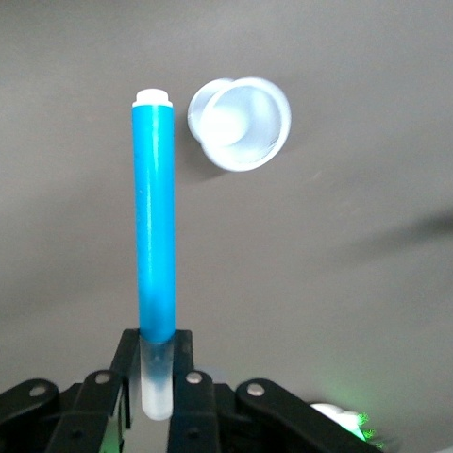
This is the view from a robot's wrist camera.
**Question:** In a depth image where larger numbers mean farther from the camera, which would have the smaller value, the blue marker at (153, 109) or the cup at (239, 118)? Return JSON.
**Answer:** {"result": "the blue marker"}

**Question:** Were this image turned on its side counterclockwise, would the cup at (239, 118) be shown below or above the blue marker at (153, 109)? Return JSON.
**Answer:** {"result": "above"}

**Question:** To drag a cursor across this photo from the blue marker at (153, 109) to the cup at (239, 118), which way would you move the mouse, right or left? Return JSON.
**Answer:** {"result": "right"}

